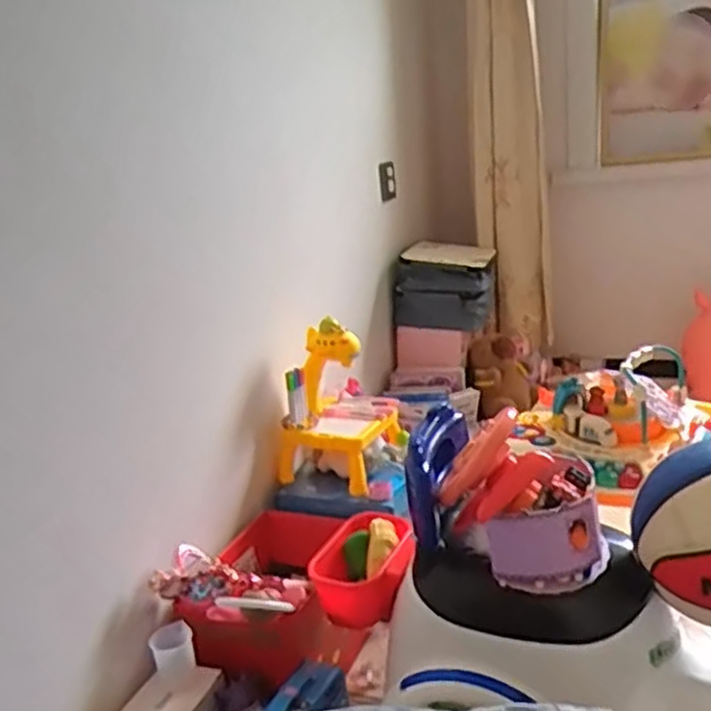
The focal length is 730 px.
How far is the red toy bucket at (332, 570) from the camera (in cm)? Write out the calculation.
Edge pixels: (361, 513), (361, 630)
Real span ≈ 16.7 cm
Span in the image = 630 − 513 = 117 px
Distance from the camera = focal length × real span ÷ span in the image = 730 × 16.7 ÷ 117 = 104.2 cm
